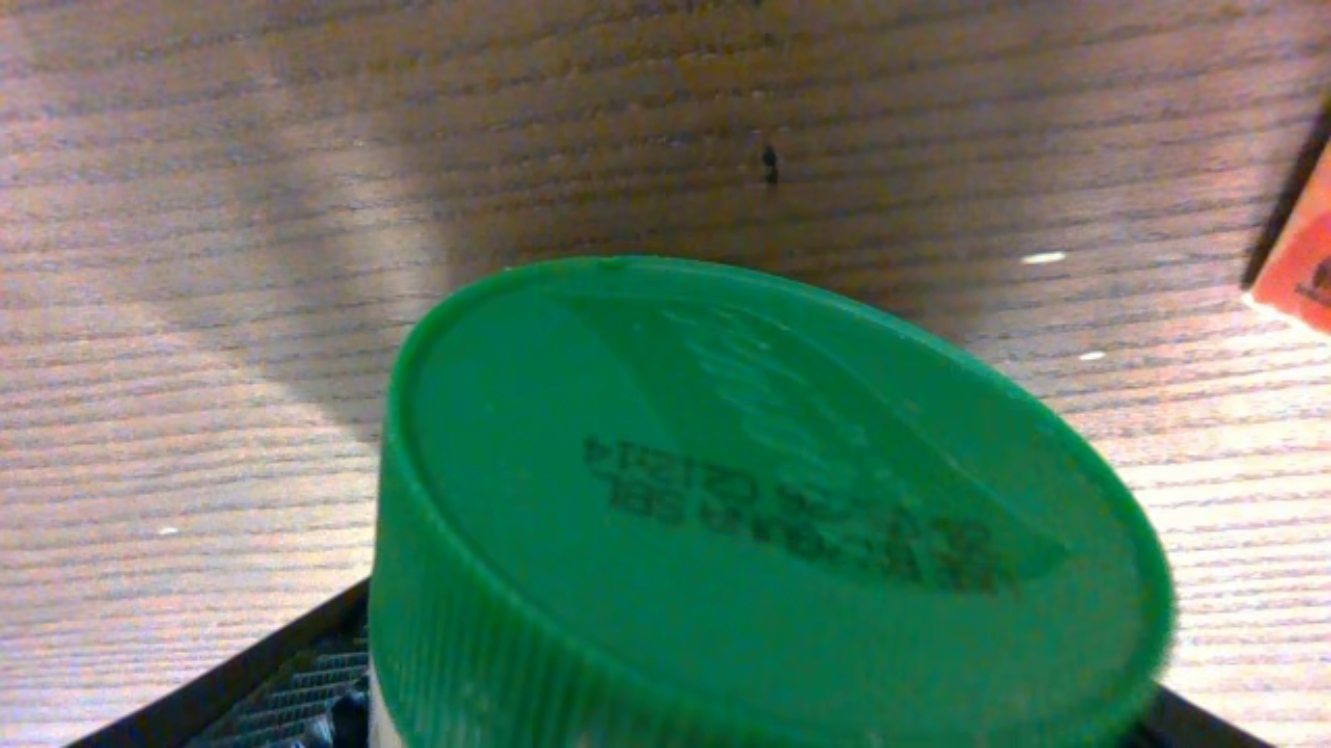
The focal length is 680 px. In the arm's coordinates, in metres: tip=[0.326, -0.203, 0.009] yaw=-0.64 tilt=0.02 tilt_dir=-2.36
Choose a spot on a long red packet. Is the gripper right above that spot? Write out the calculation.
Long red packet: at (1292, 289)
Spot straight below the gripper: (665, 528)
Error right in the picture ~ 0.075 m
Error up in the picture ~ 0.046 m
Picture right, in the arm's axes = (cos(yaw), sin(yaw)) = (cos(-0.64), sin(-0.64)) = (0.802, -0.597)
Picture up, in the arm's axes = (-sin(yaw), cos(yaw)) = (0.597, 0.802)
Move = error right * picture right + error up * picture up = 0.075 * (0.802, -0.597) + 0.046 * (0.597, 0.802) = (0.088, -0.008) m
Target = tip + move = (0.326, -0.203) + (0.088, -0.008) = (0.414, -0.211) m
Distance to move = sqrt(0.088**2 + (-0.008)**2) = 0.088 m
Lined up (within 0.02 m)? 0.088 >= 0.02, so no
